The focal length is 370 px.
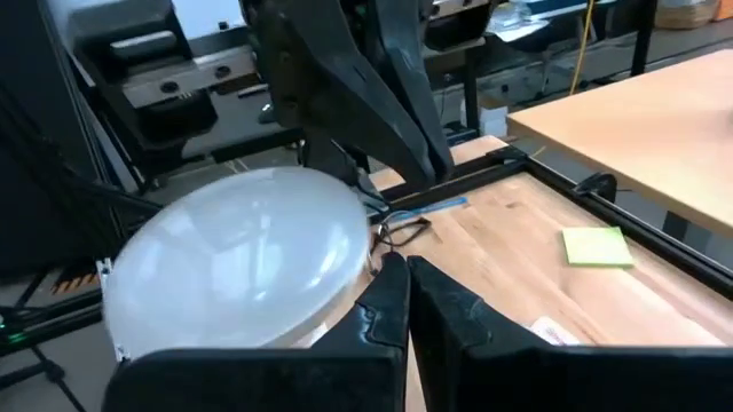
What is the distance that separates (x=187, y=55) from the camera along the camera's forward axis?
13.7 cm

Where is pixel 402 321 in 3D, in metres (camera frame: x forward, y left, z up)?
(0.067, -0.005, -0.021)

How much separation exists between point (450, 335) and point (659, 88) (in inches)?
47.52

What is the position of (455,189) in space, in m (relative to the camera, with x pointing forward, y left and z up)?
(0.700, -0.152, 0.034)

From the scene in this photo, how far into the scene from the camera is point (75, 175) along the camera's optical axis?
0.499 meters

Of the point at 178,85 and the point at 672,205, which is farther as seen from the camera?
the point at 672,205

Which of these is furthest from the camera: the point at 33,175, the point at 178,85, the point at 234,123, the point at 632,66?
the point at 632,66

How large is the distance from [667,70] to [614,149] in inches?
20.82

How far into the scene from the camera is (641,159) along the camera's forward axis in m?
0.712

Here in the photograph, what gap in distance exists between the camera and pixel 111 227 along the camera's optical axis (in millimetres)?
554

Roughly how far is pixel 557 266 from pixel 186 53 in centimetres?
50.9

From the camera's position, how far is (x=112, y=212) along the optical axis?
553mm

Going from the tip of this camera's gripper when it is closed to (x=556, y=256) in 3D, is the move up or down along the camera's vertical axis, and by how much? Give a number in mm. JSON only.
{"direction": "down", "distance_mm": 52}

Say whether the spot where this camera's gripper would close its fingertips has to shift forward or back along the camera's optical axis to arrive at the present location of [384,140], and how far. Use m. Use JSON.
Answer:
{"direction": "forward", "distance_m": 0.024}

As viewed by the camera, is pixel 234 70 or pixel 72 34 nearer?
pixel 72 34

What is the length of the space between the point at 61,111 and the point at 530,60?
3.410m

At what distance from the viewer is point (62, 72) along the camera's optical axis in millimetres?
1956

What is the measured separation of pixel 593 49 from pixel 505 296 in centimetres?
380.4

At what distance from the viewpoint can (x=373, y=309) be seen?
0.232 ft

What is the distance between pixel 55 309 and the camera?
2.073 feet

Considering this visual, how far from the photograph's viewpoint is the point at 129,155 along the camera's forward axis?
2.786m

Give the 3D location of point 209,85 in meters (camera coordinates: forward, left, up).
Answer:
(0.145, 0.065, 0.048)

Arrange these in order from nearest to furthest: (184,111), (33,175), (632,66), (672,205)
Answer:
(184,111) → (33,175) → (672,205) → (632,66)

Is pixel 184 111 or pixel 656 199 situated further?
pixel 656 199

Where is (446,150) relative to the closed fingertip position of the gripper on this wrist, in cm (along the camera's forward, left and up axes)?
(2.1, -1.4, 3.8)

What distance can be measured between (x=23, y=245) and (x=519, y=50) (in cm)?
391.2

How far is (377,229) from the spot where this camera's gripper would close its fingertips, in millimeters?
537
